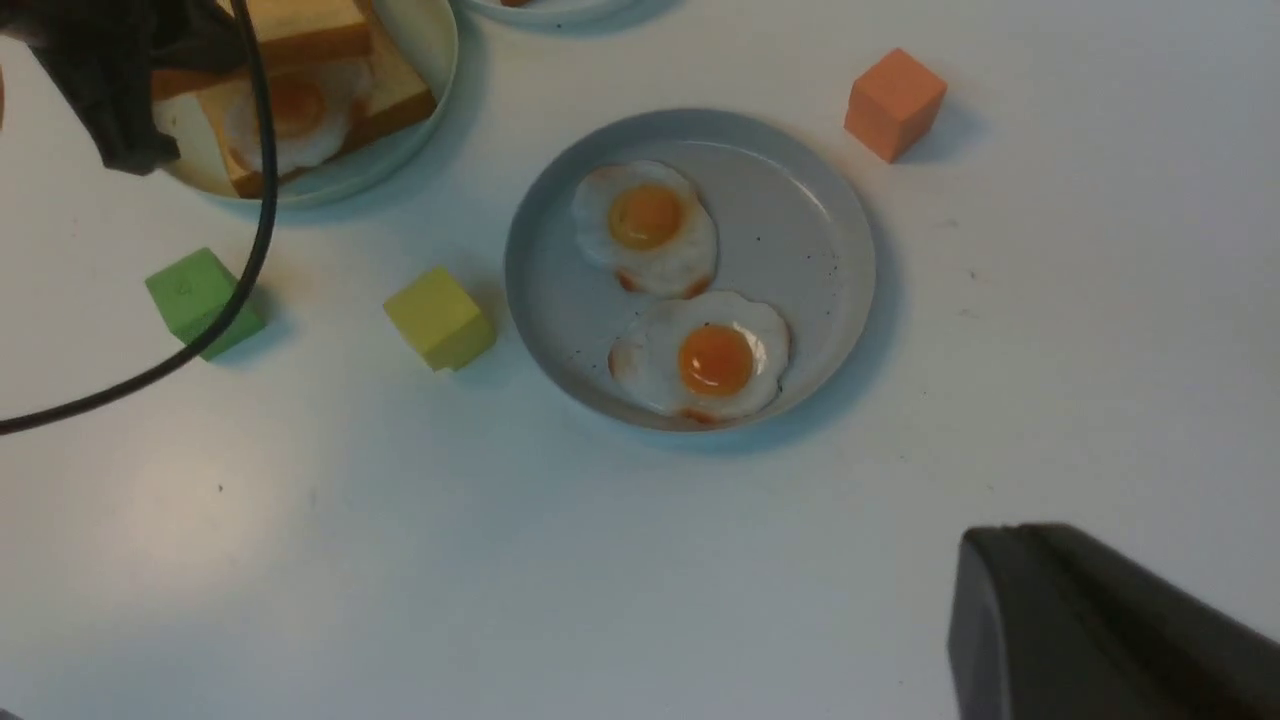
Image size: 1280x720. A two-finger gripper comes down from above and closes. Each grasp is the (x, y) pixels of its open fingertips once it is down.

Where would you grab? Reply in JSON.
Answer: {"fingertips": [[846, 80], [938, 155]]}

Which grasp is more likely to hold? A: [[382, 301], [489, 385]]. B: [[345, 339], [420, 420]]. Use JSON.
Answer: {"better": "A", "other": "misses"}

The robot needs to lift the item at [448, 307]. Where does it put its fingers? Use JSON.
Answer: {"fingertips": [[396, 367], [492, 300]]}

